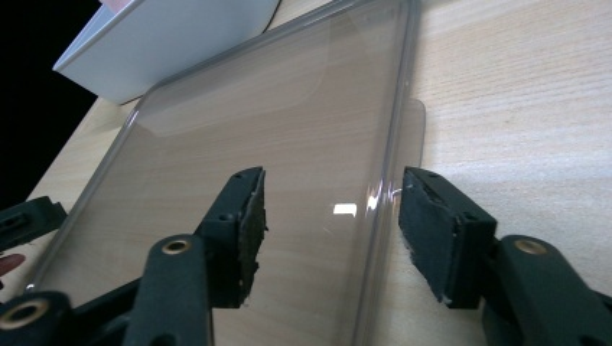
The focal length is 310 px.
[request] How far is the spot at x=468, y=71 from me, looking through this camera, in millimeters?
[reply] 127 mm
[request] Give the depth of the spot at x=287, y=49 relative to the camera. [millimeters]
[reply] 226 mm
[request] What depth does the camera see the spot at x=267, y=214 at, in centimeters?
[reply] 15.1 cm
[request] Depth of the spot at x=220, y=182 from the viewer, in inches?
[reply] 7.4 in
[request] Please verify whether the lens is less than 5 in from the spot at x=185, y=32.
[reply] no
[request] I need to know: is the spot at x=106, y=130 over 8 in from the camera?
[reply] yes
